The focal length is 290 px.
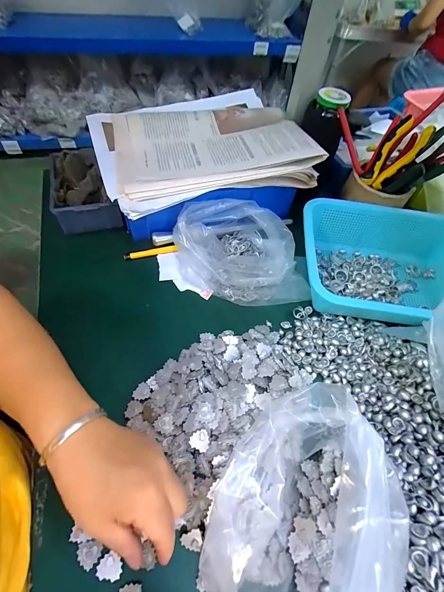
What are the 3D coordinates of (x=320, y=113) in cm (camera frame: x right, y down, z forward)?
(14.7, -27.1, 42.8)

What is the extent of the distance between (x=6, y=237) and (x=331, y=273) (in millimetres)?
1714

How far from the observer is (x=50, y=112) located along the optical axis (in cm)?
206.2

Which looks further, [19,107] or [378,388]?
[19,107]

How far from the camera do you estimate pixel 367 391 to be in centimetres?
33.6

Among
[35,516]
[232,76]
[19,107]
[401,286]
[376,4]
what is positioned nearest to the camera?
[35,516]

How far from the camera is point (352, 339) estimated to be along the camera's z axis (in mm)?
376

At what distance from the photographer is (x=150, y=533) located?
20.9 cm

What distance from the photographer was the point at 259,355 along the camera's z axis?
349 millimetres

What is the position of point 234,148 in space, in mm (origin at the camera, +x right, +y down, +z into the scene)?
(18, -214, 417)

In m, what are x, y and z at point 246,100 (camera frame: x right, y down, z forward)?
(0.043, -0.335, 0.494)

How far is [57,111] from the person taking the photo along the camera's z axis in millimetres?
2049

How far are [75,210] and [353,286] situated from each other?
0.422 meters

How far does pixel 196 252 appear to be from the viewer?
411 mm

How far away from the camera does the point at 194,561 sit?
25.2 centimetres

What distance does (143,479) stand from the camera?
0.690 feet

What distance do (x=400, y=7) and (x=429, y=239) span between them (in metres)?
1.529

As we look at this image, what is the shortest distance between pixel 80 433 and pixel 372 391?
1.010 ft

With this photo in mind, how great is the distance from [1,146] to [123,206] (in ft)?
8.080

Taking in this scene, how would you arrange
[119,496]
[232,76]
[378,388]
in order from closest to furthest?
[119,496] → [378,388] → [232,76]

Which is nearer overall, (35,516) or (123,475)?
(123,475)

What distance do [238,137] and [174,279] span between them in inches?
9.33

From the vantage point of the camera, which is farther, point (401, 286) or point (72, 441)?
point (401, 286)
